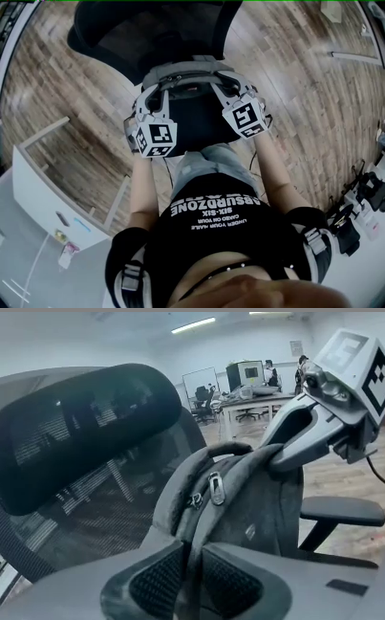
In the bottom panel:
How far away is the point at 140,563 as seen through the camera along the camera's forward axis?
64 millimetres

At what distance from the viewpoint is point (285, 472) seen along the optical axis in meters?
0.160

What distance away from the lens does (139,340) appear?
3.451 m

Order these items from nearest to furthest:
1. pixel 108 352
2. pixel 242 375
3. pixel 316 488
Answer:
1. pixel 316 488
2. pixel 242 375
3. pixel 108 352

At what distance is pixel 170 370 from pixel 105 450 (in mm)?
5375

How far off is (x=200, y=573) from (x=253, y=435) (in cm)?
294.8

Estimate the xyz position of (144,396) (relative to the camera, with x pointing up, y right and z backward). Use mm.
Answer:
(138, -94, -262)

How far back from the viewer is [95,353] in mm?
2233

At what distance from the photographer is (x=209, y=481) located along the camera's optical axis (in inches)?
4.56

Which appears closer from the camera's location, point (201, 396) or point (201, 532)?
point (201, 532)

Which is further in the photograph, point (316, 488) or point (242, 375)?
point (242, 375)

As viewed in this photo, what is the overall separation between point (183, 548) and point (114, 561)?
0.163 ft

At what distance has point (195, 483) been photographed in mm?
119

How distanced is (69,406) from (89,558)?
25.4 cm

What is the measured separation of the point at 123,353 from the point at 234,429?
346.5 cm

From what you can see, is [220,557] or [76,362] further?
[76,362]

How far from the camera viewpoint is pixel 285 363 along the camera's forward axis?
152.26 inches

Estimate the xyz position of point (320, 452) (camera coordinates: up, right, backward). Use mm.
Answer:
(16, 141, -129)

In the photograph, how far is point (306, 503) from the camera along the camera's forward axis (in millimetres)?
336

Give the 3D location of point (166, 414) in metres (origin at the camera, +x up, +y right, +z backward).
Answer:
(0.111, -0.056, -0.300)

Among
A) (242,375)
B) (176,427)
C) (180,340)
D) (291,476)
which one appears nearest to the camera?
(291,476)

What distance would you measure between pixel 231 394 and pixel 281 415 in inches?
64.16

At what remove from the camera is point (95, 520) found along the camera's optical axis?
217 mm
